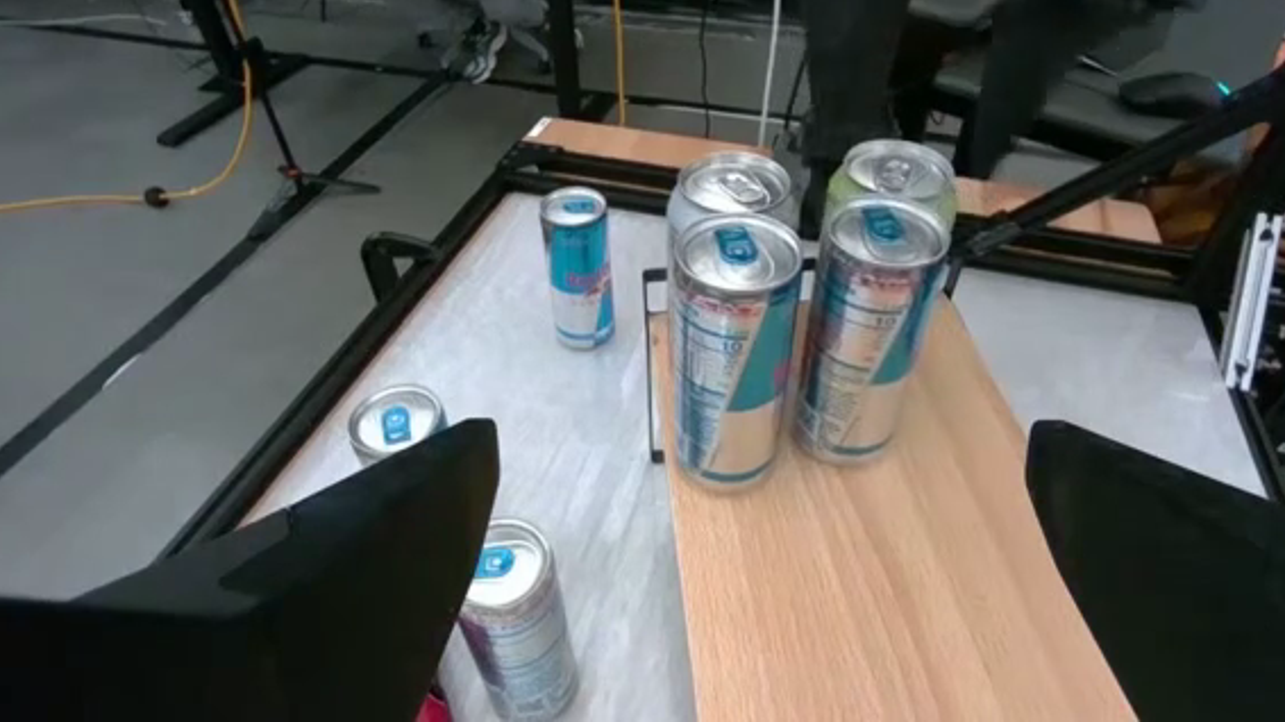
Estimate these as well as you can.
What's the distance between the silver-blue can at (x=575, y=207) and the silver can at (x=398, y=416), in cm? roughly 22.7 cm
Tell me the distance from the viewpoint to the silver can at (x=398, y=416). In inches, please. roughly 16.5 in
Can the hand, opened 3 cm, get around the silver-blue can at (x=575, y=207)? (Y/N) N
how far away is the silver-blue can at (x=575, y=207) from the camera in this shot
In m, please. roughly 0.576 m
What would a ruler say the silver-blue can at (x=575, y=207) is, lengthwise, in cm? roughly 13.9 cm
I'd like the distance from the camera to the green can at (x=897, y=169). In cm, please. roughly 34.1 cm
